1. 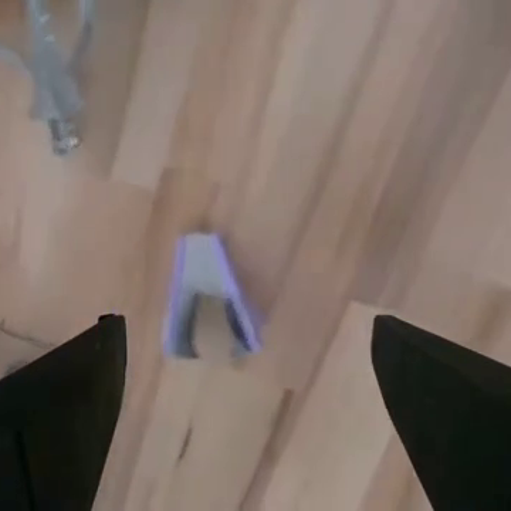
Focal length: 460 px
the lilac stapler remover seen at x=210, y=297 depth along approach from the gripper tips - 0.085 m
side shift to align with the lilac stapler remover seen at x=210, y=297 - 0.011 m left
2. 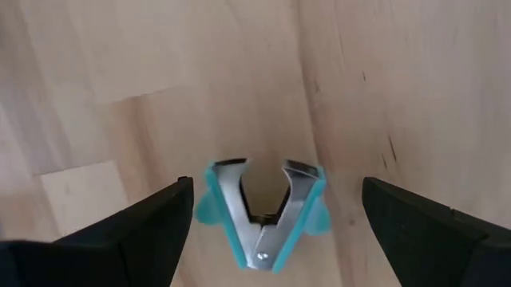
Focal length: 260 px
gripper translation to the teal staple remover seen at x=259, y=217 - 0.009 m left, 0.010 m down, 0.005 m back
